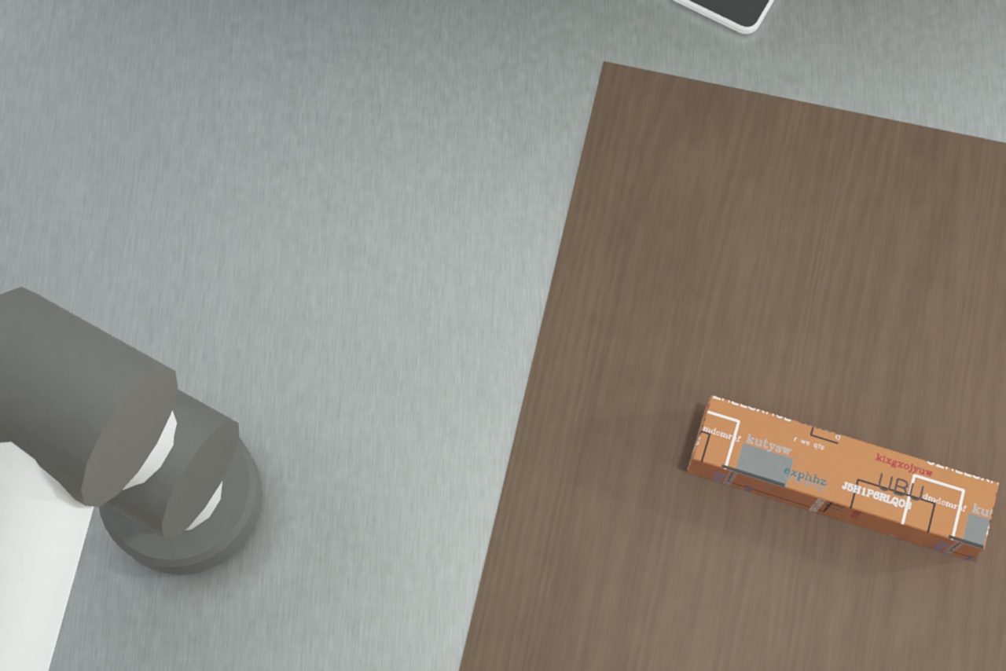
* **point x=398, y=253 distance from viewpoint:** 1121 millimeters.
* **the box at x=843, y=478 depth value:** 1025 millimeters.
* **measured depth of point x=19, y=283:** 1113 millimeters.
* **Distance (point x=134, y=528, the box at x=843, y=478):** 469 millimeters.
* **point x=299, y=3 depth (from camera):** 1189 millimeters.
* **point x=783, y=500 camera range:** 1053 millimeters.
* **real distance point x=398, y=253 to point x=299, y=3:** 222 millimeters.
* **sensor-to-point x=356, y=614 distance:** 1035 millimeters.
